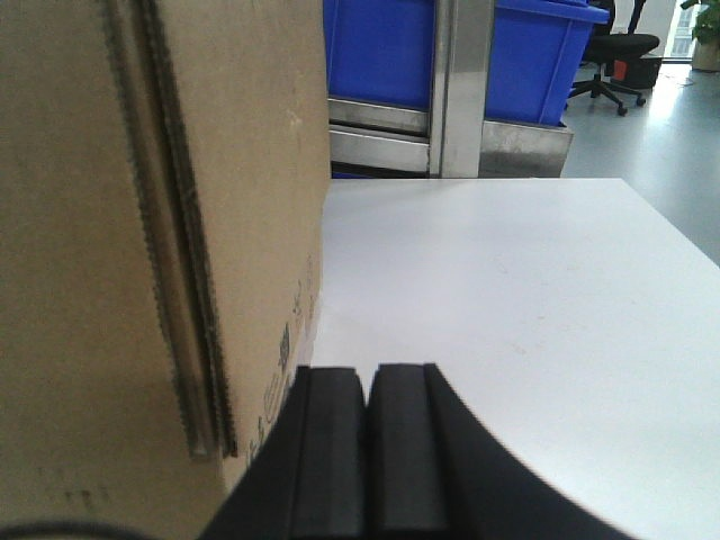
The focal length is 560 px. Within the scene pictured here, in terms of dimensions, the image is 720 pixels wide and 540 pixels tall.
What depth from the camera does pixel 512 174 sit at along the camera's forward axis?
0.777 m

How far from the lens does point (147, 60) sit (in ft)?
0.373

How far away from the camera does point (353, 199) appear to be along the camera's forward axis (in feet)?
2.169

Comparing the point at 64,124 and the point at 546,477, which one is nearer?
the point at 64,124

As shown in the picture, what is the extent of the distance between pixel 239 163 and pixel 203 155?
1.28 inches

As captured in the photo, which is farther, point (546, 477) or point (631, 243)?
point (631, 243)

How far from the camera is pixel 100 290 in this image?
0.134 m

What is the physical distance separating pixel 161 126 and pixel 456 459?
90mm

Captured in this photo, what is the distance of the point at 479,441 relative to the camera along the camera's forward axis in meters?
0.081

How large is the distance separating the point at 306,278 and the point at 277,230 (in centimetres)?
9.5

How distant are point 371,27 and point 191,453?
0.616 m

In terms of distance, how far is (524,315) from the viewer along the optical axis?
0.456 meters

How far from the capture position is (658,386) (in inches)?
15.08

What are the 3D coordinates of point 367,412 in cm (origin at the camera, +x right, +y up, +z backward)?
(0.2, -2.8, -9.6)

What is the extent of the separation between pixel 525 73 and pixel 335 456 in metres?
0.737

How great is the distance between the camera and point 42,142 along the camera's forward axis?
11.9 centimetres

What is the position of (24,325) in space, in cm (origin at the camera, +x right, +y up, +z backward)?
(-8.3, -1.9, -14.0)

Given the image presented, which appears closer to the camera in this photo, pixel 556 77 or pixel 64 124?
pixel 64 124

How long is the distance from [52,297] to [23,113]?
0.146 ft

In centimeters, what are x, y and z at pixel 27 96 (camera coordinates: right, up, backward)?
(-6.8, 3.2, -11.5)

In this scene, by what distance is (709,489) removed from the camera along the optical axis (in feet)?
1.016

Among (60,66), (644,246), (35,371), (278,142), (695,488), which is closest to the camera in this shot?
(60,66)

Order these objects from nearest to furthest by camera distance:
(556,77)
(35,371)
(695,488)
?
1. (35,371)
2. (695,488)
3. (556,77)
